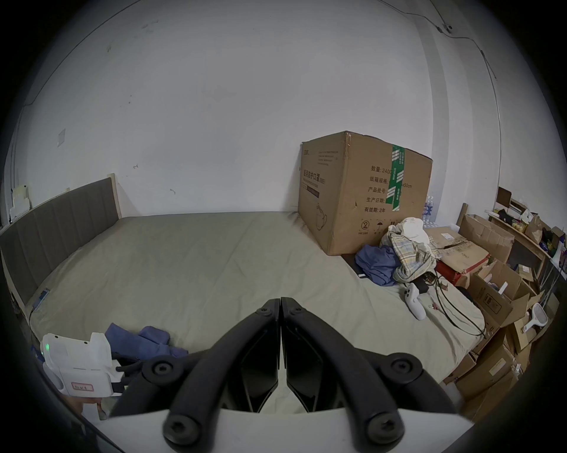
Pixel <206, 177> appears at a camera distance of 41.4 inches.
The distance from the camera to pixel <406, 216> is 26.4 inches.
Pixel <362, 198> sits 23.7 inches from the camera.
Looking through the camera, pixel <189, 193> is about 42.0 inches away.
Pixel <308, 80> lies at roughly 34.1 inches from the camera.
